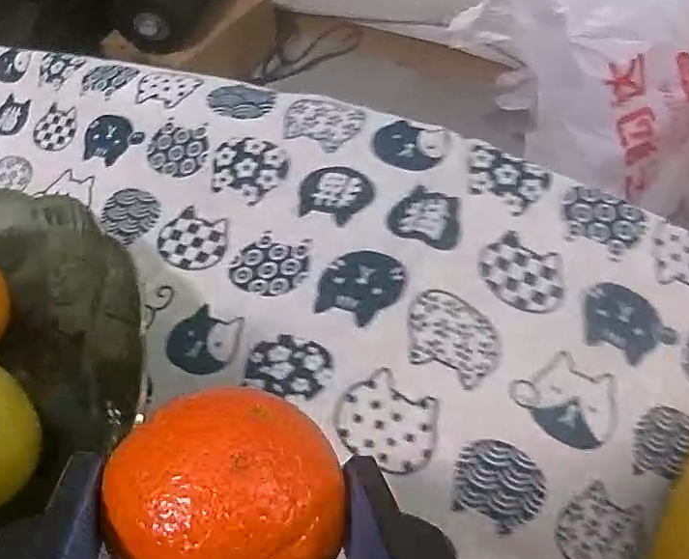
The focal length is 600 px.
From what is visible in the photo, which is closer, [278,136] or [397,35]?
[278,136]

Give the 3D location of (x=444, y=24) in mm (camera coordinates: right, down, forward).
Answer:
(162, -375, 824)

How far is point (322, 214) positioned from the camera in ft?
0.940

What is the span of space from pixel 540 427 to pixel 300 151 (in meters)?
0.181

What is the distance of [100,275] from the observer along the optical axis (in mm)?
256

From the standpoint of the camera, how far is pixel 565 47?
0.574m

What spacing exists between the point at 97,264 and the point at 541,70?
545mm

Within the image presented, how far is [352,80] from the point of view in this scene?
0.892 meters

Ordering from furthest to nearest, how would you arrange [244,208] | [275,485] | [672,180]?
[672,180]
[244,208]
[275,485]

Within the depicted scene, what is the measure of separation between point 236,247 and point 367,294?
0.261 ft

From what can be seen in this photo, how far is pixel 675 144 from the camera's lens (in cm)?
61.7

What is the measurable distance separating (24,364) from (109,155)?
13.7 cm

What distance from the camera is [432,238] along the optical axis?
0.260m

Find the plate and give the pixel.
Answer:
(62,268)

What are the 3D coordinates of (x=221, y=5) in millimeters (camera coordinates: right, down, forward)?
(-173, -432, 849)

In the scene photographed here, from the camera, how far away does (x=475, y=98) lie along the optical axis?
0.849 metres

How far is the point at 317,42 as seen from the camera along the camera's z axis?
36.55 inches

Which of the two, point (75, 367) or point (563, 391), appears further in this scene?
point (75, 367)
